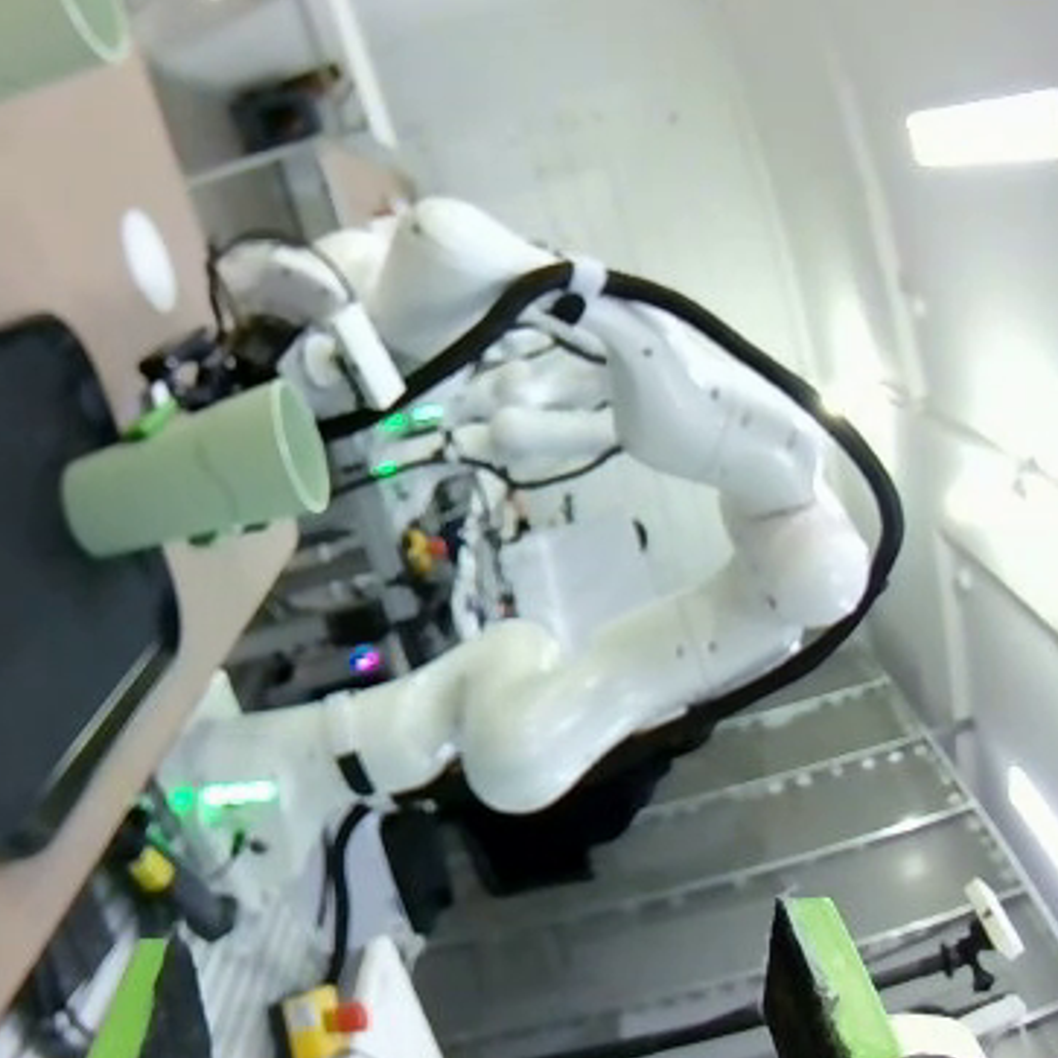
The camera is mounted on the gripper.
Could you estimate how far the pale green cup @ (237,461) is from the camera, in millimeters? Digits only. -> 645
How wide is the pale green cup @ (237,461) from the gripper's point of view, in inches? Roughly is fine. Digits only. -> 3
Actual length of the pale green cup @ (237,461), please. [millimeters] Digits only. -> 180
